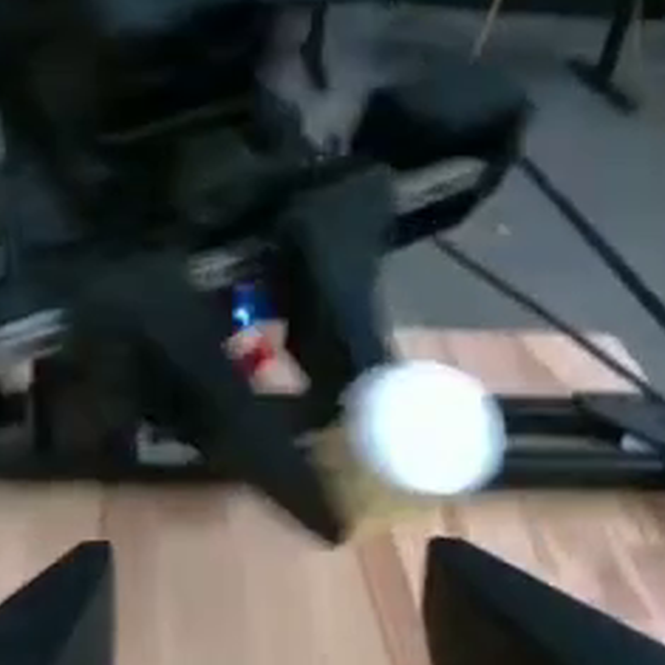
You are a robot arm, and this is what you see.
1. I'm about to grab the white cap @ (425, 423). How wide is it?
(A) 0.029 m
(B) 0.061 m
(A)
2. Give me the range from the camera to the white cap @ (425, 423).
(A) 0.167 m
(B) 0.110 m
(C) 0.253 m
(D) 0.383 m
(A)
